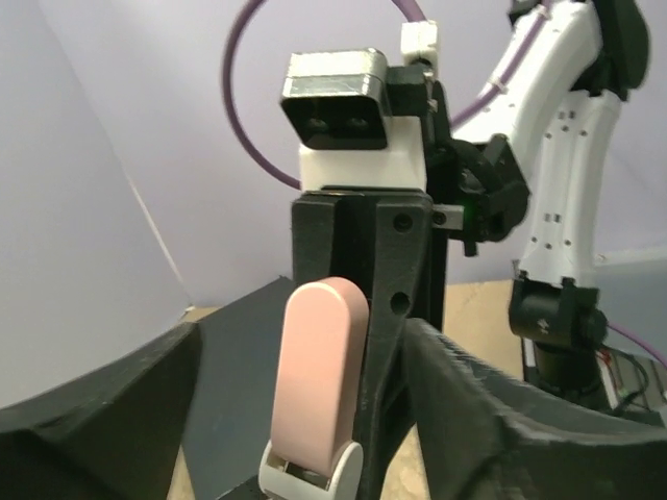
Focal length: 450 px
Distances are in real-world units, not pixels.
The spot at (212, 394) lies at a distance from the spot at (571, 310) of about 48.5 cm.
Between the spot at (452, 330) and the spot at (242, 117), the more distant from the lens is the spot at (242, 117).
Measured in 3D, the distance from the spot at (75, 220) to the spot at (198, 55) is 37.9 cm.
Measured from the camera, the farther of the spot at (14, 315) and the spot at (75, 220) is the spot at (75, 220).
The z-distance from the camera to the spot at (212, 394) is 64.8 cm.
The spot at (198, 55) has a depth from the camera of 77.4 cm.
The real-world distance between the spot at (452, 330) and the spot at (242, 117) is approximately 51.5 cm.
